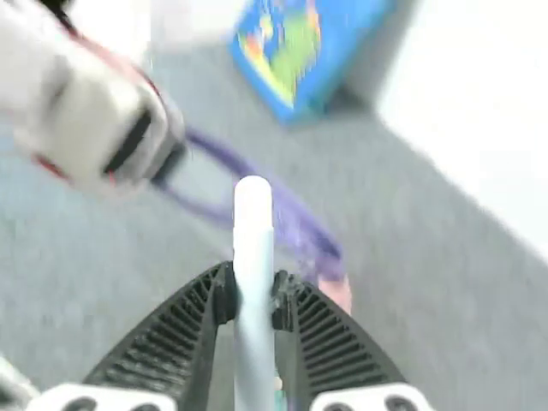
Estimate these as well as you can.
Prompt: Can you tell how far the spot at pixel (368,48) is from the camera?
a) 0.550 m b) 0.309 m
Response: a

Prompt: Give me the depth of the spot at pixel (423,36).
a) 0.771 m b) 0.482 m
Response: b

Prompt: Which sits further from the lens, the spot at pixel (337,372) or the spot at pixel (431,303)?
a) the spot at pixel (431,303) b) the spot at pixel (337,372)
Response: a

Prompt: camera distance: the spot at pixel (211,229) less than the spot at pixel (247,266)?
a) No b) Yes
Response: a

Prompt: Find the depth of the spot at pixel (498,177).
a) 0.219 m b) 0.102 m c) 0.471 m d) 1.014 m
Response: c

